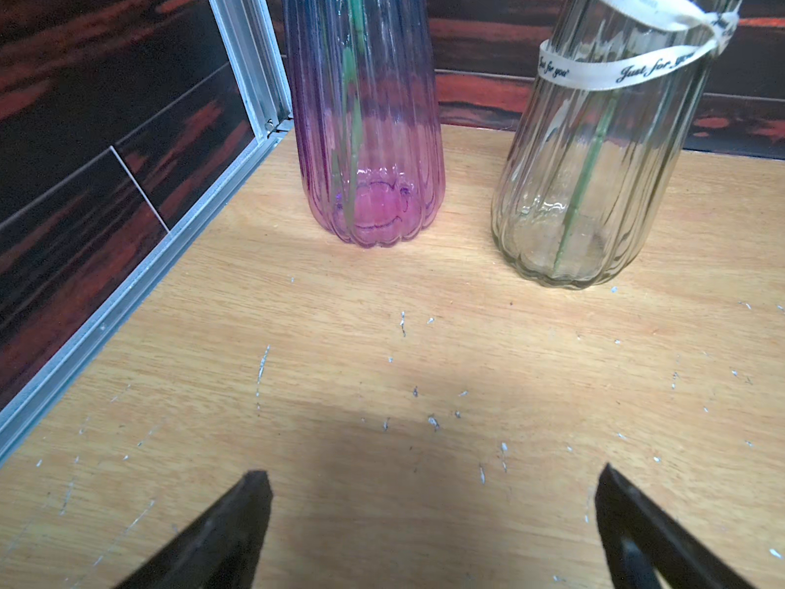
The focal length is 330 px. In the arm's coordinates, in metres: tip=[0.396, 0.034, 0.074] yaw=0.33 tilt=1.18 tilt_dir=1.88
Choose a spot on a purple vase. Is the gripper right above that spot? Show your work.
Purple vase: at (365, 152)
Going straight down, the gripper lands at: (421, 526)
Offset right in the picture: about -0.037 m
Offset up in the picture: about 0.176 m
Picture right, in the arm's axes = (cos(yaw), sin(yaw)) = (cos(0.33), sin(0.33)) = (0.946, 0.324)
Picture up, in the arm's axes = (-sin(yaw), cos(yaw)) = (-0.324, 0.946)
Move = offset right * picture right + offset up * picture up = -0.037 * (0.946, 0.324) + 0.176 * (-0.324, 0.946) = (-0.092, 0.155) m
New position = tip + move = (0.396, 0.034) + (-0.092, 0.155) = (0.304, 0.189) m
Distance to move = sqrt((-0.092)^2 + 0.155^2) = 0.180 m
Lined up (within 0.02 m)? 0.180 >= 0.02, so no
